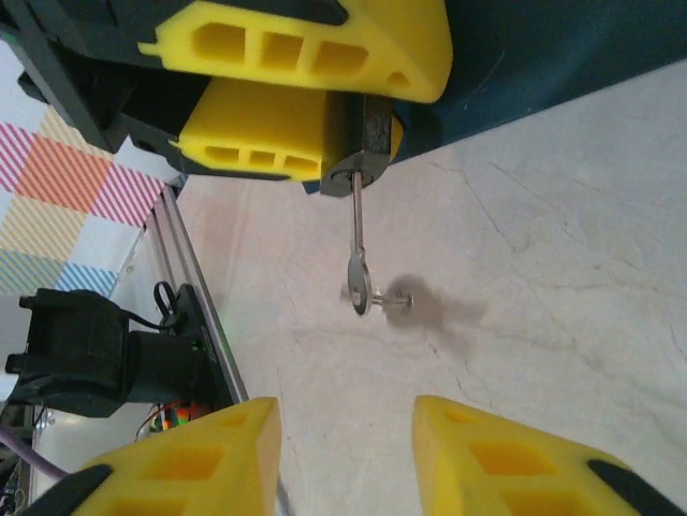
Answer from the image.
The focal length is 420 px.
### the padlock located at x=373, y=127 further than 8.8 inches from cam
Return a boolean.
false

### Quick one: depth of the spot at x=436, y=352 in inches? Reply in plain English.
Roughly 9.0 inches.

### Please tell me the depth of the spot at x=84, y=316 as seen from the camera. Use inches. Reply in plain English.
Roughly 12.4 inches from the viewpoint.

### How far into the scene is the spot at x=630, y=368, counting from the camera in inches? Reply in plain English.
Maybe 6.5 inches.

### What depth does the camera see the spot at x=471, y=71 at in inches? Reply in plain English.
Around 4.3 inches.

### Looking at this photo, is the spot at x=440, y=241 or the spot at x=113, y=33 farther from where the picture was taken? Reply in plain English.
The more distant is the spot at x=440, y=241.

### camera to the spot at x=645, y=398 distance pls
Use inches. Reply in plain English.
The depth is 6.3 inches.

